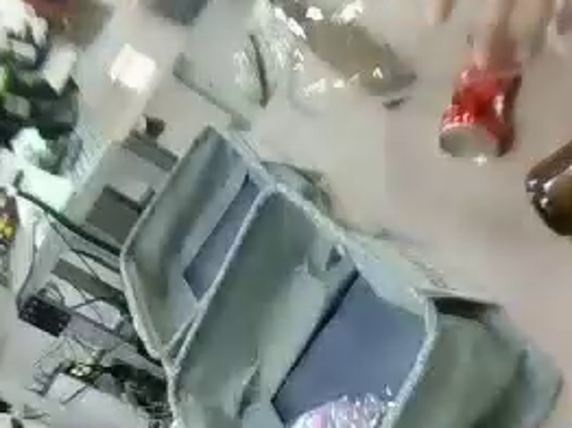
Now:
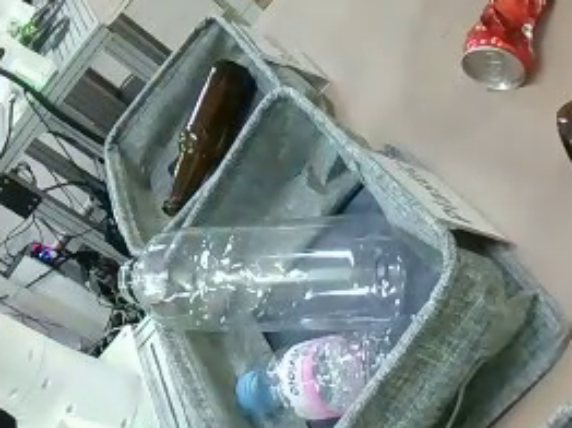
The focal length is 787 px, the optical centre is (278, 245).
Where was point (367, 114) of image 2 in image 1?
[360, 202]
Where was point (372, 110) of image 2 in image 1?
[364, 198]
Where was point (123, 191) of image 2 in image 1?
[141, 298]
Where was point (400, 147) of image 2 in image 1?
[393, 230]
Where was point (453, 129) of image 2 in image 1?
[439, 207]
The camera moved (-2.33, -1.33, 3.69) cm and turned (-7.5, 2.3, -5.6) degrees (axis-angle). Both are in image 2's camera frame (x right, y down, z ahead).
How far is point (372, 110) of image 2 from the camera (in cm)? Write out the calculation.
In image 1: (364, 198)
Lens distortion: small
Without the rotation = (364, 198) rotated by (7.5, -2.3, 5.6) degrees = (343, 101)
Disparity in x = 343 − 372 = -29 px
Pixels from centre = 343 − 278 = 65 px
Depth = (focal length × move right − pixels from centre × move ahead) ÷ disparity = (787 × (-2.33) − 65 × 3.69) ÷ (-29) = (-1833.71 − 239.85) ÷ (-29) = -2073.56 ÷ (-29) = 71.5 cm
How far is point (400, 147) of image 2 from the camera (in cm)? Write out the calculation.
In image 1: (393, 230)
Lens distortion: small
Without the rotation = (393, 230) rotated by (7.5, -2.3, 5.6) degrees = (368, 136)
Disparity in x = 368 − 400 = -32 px
Pixels from centre = 368 − 278 = 90 px
Depth = (focal length × move right − pixels from centre × move ahead) ÷ disparity = (787 × (-2.33) − 90 × 3.69) ÷ (-32) = (-1833.71 − 332.1) ÷ (-32) = -2165.81 ÷ (-32) = 67.7 cm
